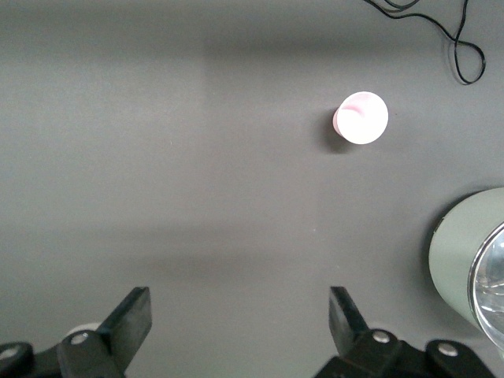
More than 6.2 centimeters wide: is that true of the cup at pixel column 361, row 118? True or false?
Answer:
True.
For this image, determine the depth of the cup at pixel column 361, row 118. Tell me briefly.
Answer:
The camera sees the cup at pixel column 361, row 118 at a depth of 486 millimeters.
